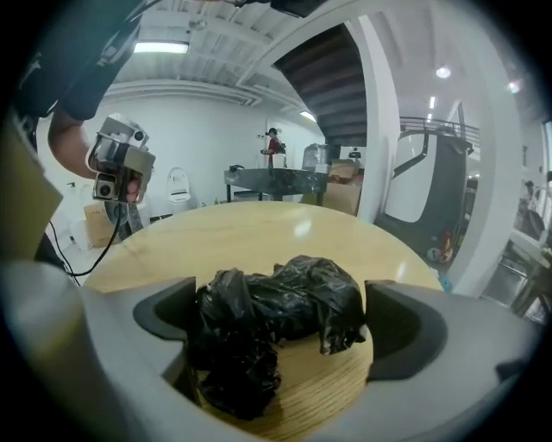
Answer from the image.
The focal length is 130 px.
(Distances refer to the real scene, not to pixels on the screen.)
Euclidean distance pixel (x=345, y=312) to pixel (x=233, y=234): 0.22 m
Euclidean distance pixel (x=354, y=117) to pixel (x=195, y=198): 3.53 m
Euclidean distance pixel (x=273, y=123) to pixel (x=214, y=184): 2.36 m
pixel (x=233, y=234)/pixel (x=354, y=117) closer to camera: pixel (x=233, y=234)
